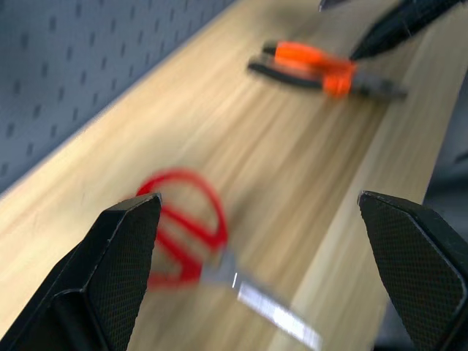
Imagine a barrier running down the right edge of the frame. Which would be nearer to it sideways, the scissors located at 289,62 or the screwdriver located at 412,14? the screwdriver
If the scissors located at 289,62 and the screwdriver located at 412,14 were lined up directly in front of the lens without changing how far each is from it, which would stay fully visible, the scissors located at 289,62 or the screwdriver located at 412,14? the screwdriver
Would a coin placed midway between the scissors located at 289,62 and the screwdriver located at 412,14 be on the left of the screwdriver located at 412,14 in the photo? yes
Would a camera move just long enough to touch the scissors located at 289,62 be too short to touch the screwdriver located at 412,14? no
